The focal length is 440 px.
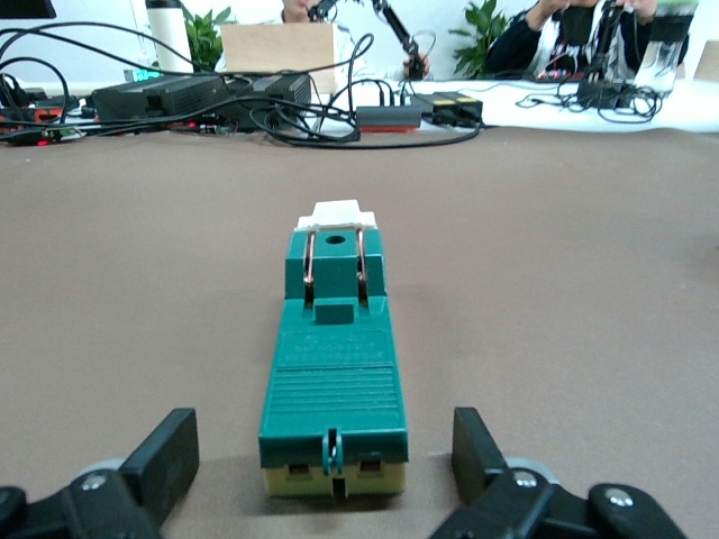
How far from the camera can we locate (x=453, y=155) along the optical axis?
0.489 m

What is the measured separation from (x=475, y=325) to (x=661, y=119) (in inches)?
26.97

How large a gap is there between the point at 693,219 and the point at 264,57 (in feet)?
3.453

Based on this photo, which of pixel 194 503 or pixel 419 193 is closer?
pixel 194 503

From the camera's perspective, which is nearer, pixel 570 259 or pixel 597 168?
pixel 570 259

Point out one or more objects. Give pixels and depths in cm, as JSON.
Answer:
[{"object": "load switch", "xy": [336, 358], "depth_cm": 14.9}]

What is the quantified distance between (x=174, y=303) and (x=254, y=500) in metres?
0.133

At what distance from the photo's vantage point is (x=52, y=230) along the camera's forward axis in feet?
1.061

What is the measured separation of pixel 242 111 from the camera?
1.984 feet

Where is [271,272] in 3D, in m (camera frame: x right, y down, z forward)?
(-0.055, -0.001, 0.264)

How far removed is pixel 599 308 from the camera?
0.225 m

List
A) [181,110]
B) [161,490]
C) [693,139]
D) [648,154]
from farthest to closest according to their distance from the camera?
1. [181,110]
2. [693,139]
3. [648,154]
4. [161,490]

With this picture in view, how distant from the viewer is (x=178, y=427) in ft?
0.434

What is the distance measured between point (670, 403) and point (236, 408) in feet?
0.556

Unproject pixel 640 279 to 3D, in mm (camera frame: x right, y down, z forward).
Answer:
(161, 3, 250)

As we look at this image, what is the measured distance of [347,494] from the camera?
133 millimetres

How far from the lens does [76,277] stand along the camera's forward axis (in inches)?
10.31

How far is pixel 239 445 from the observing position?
15.5cm
